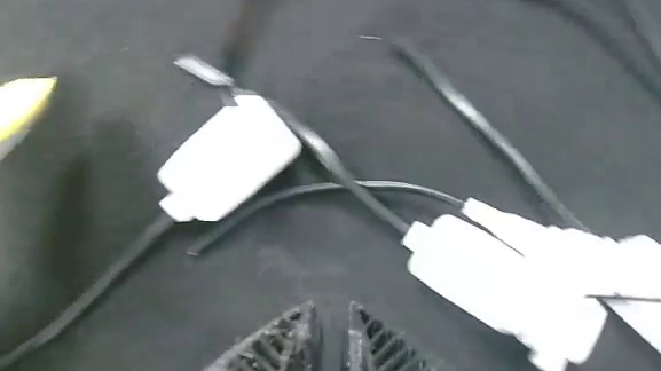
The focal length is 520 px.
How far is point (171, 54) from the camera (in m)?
0.233
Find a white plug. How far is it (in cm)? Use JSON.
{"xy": [245, 145], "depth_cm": 21.2}
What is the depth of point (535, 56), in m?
0.234
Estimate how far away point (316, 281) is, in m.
0.226
